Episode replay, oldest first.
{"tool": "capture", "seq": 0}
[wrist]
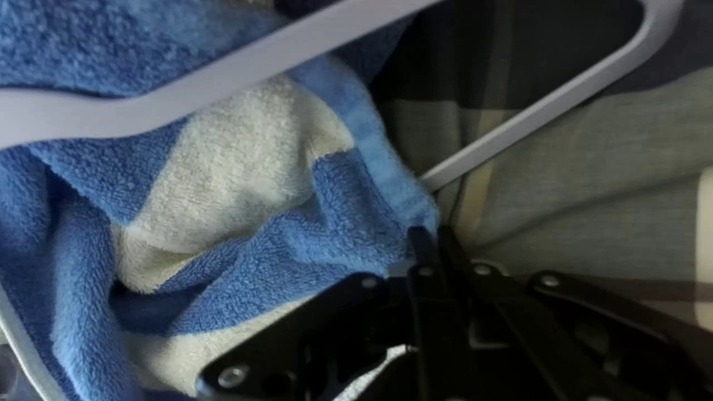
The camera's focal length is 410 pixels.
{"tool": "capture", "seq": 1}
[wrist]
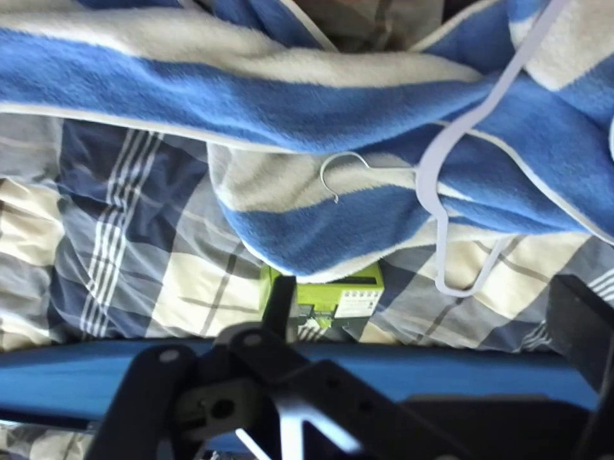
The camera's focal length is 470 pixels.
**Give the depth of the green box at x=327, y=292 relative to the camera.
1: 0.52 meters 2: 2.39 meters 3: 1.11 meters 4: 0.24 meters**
1: 0.52 meters

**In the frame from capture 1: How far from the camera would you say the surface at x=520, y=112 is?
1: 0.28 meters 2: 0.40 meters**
2: 0.40 meters

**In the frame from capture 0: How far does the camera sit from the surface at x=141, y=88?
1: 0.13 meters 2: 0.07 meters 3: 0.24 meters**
1: 0.13 meters

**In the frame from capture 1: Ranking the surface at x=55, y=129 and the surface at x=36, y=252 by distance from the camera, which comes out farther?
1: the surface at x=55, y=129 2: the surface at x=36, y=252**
2: the surface at x=36, y=252

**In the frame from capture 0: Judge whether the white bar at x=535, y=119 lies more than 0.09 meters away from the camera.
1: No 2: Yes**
2: Yes

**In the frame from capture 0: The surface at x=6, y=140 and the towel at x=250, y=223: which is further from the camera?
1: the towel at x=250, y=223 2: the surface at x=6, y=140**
1: the towel at x=250, y=223

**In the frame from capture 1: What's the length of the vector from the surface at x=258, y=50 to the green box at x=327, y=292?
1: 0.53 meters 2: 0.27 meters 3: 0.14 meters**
2: 0.27 meters

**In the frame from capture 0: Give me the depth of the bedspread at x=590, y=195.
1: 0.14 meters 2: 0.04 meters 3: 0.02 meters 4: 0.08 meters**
1: 0.14 meters

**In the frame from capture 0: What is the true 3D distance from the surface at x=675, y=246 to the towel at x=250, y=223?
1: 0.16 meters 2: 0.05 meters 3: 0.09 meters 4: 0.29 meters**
1: 0.16 meters

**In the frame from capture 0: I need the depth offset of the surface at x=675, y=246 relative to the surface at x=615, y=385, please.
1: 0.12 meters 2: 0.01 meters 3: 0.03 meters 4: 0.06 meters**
4: 0.06 meters

